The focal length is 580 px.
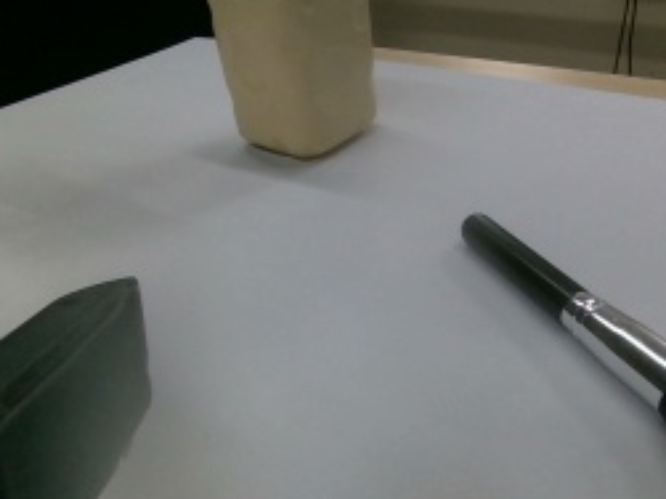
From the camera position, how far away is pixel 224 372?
9.22 inches

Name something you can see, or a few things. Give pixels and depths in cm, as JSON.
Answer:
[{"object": "cream square cup", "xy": [293, 57], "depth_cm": 34.2}, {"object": "silver ferrule", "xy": [632, 351], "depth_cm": 19.2}]

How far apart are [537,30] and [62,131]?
132.0cm

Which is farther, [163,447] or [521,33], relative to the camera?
[521,33]

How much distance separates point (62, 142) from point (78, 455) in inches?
17.97

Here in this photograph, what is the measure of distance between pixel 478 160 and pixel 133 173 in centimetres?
23.2

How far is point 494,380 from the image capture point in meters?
0.210

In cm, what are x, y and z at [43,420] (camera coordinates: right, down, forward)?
(-3.2, 1.9, 6.5)

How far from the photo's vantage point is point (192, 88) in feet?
1.798

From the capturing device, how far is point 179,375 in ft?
0.776

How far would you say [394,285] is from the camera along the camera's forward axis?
26.5 cm

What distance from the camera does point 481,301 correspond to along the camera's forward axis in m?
0.247

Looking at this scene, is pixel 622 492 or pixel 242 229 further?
pixel 242 229

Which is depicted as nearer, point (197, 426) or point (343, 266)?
point (197, 426)

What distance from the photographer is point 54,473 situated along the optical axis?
6.7 centimetres

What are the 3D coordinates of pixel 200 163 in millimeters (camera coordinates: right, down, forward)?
(-91, -60, 406)

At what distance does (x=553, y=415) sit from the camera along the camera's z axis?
0.194 metres

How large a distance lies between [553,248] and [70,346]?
245mm
